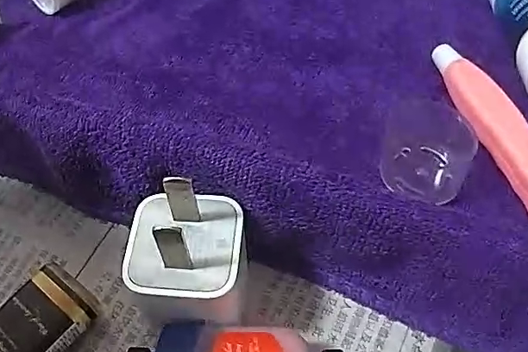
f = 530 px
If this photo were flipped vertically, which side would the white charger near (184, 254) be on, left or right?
left
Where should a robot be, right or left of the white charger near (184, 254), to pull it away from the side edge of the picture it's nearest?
right
